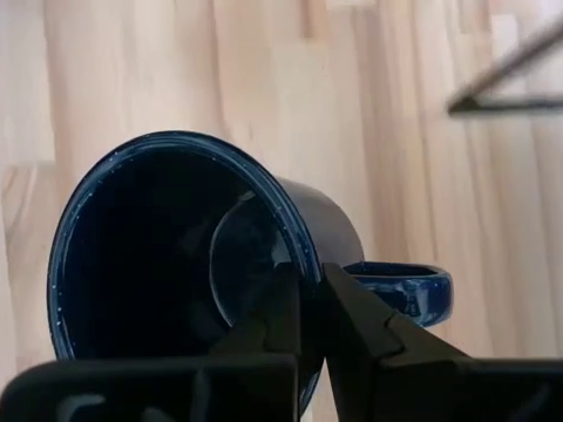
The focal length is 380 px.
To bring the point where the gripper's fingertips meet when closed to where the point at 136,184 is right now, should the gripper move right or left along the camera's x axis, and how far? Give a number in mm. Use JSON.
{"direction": "left", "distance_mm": 63}

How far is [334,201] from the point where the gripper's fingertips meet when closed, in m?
0.204

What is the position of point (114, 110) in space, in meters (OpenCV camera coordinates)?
(-0.135, -0.081, 0.308)

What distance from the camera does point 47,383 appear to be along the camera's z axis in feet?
0.115

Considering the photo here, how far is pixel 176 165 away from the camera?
0.132m

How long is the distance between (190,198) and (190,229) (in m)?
0.016

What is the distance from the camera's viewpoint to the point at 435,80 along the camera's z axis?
31.8cm

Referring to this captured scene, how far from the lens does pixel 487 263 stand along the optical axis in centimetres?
31.1

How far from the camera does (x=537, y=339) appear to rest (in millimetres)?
310

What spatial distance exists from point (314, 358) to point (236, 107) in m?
0.253

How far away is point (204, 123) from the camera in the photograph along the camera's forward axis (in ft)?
1.016

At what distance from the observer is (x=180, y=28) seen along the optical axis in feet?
1.026

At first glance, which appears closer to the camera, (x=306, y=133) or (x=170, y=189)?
(x=170, y=189)

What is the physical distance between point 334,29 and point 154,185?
24.1 cm

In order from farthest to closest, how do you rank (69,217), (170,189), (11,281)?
(11,281), (170,189), (69,217)

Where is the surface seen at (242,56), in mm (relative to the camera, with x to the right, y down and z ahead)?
(-32, -127, 313)

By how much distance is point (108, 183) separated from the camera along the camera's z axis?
0.401ft

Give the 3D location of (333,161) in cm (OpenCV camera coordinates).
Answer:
(4.3, -4.1, 31.2)

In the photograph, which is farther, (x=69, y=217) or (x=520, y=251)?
(x=520, y=251)

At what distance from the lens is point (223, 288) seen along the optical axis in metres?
0.176

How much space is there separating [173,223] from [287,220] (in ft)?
0.270

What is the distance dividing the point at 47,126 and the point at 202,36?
14.4 cm

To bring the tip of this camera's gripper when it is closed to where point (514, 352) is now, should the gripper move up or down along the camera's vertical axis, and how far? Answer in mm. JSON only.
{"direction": "down", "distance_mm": 97}

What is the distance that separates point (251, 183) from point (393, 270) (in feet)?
0.190

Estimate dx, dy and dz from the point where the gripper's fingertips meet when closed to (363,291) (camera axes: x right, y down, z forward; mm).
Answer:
(8, -1, -22)

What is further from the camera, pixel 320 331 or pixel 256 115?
pixel 256 115

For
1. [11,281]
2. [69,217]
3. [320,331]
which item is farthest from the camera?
[11,281]
